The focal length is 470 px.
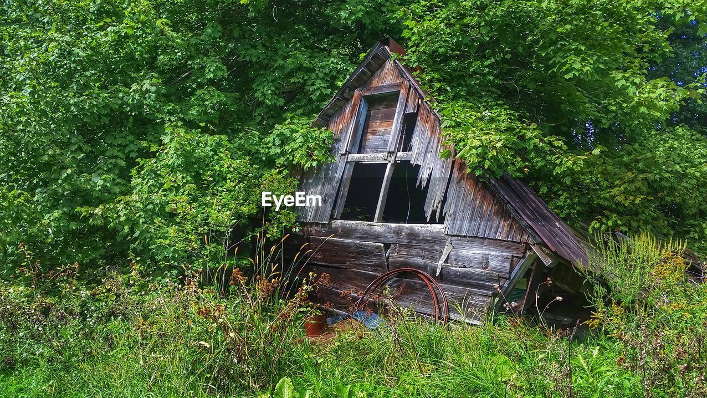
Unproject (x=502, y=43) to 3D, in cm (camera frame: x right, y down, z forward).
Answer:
(249, -259, 790)

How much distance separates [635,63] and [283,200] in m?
6.40

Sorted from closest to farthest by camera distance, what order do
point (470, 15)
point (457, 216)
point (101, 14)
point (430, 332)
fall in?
point (430, 332), point (457, 216), point (470, 15), point (101, 14)

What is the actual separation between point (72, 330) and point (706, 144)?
46.3 ft

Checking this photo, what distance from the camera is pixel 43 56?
8.23 meters

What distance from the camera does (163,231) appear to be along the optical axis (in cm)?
733

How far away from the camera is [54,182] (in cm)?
818

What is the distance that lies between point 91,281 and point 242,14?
6620 mm

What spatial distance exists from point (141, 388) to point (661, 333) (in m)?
4.29

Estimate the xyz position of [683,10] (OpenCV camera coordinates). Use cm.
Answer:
(508, -290, 730)

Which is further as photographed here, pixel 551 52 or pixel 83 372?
pixel 551 52

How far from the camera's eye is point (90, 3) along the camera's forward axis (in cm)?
941

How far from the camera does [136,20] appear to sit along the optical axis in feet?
29.0

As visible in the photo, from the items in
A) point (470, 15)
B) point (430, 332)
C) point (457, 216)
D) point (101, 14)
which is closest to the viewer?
point (430, 332)

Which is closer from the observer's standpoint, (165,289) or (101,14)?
(165,289)

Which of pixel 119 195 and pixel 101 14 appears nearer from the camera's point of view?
pixel 119 195

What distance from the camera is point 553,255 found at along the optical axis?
218 inches

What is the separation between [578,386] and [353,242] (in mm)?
4635

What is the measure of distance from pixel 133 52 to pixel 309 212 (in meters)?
4.78

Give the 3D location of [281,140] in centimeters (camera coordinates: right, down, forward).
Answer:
(-132, -107, 867)

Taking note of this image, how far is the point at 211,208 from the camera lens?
744 centimetres

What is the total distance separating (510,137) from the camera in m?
6.11

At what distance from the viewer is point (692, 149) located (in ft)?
36.4
